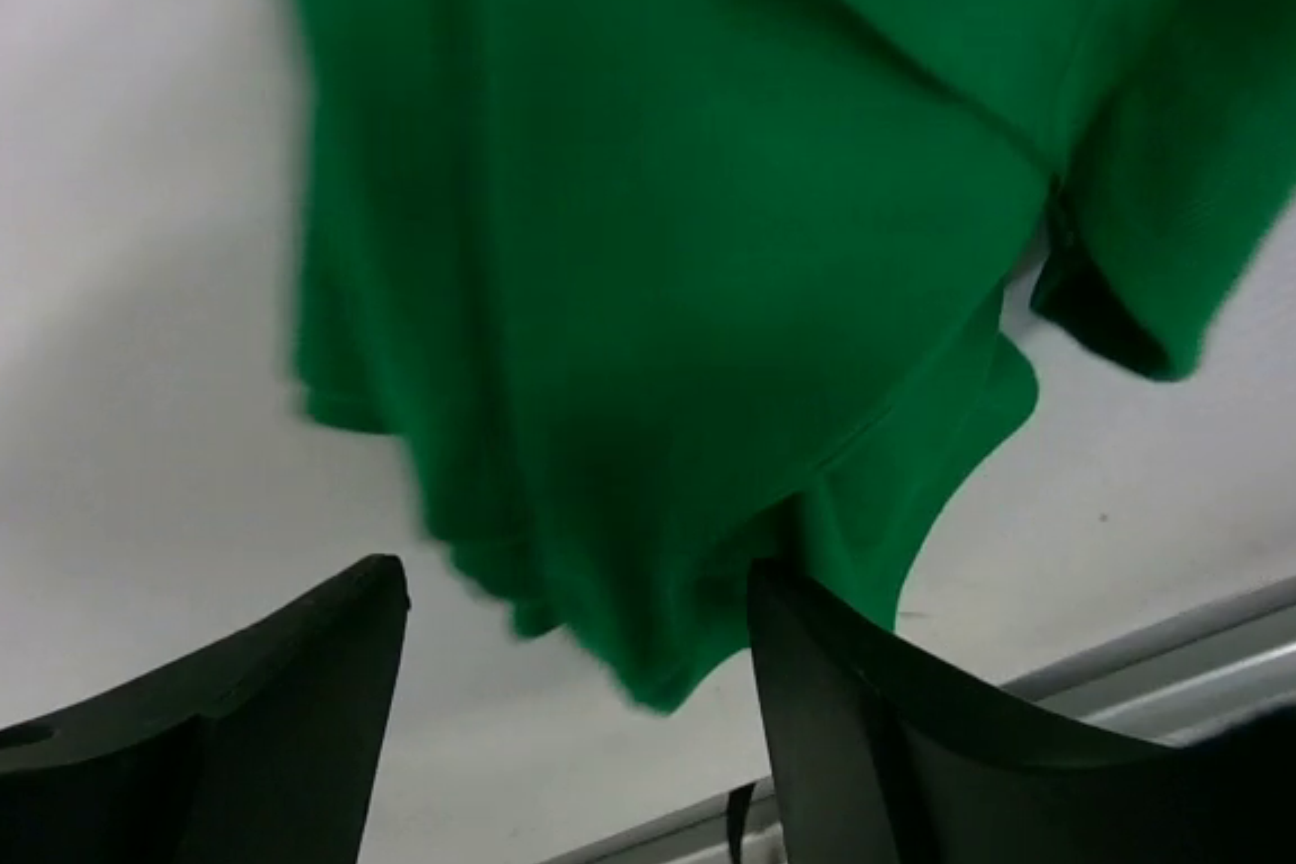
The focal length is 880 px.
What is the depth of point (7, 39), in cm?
13.4
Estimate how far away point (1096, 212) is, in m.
0.128
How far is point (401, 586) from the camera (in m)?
0.156
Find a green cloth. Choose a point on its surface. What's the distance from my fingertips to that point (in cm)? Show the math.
Where the fingertips would meet: at (574, 577), depth: about 14.9 cm
Green cloth: at (676, 203), depth: about 12.9 cm
Ahead = object depth - fingertip depth = 12.9 - 14.9 = -2.0 cm
Right of the fingertips: about 1.6 cm
Down from the fingertips: about -5.7 cm
Straight-line distance = sqrt(ahead^2 + right^2 + down^2) = sqrt((-2.0)^2 + 1.6^2 + (-5.7)^2) = 6.2 cm
